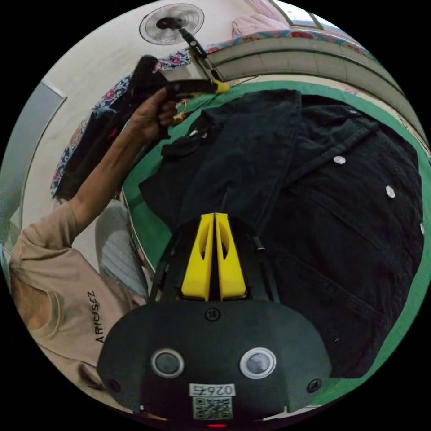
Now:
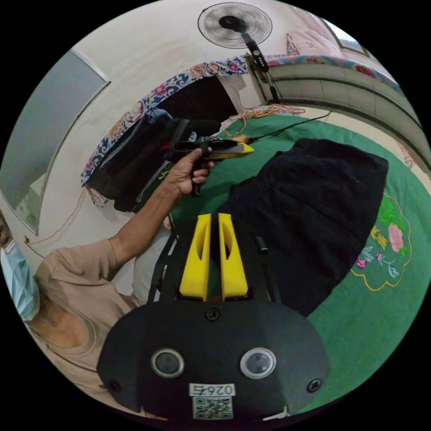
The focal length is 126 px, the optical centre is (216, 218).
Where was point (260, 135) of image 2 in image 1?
[193, 109]
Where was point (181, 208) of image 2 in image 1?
[130, 183]
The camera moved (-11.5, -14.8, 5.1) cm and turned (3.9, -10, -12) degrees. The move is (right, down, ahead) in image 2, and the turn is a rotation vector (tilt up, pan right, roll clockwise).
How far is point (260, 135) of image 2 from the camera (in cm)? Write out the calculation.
Same point in image 1: (193, 109)
Lens distortion: too large to triangulate
Depth by eye ≈ 48.1 cm
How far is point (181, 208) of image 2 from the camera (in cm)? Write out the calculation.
Same point in image 1: (130, 183)
Lens distortion: too large to triangulate
Depth by eye ≈ 47.8 cm
